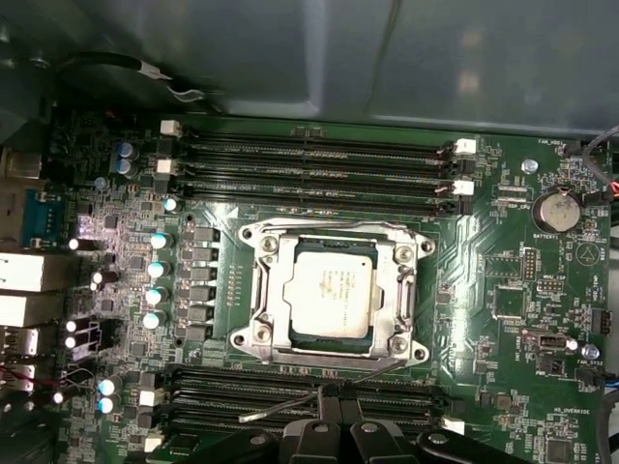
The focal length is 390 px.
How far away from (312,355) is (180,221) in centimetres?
10.0

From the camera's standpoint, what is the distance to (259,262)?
7.82 inches

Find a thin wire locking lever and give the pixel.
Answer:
(280, 406)

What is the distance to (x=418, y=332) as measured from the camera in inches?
7.84

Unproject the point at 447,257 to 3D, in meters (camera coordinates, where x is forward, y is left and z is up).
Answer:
(0.201, -0.073, -0.010)

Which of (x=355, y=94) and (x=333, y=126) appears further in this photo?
(x=333, y=126)

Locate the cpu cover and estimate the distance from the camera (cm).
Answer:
(267,291), 19.8 cm

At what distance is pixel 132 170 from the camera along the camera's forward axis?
202 millimetres

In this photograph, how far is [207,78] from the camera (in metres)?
0.176

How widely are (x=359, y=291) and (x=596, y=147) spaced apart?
0.139m

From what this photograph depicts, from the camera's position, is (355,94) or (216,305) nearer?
(355,94)

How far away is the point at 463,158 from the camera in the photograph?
190mm

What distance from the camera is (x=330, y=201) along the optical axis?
0.202 metres

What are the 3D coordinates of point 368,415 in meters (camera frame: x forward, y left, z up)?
(0.192, -0.031, -0.090)

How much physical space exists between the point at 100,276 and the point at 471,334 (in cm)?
19.3

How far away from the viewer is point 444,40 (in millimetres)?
127

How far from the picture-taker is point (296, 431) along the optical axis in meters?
0.106

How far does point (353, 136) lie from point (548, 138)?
105mm
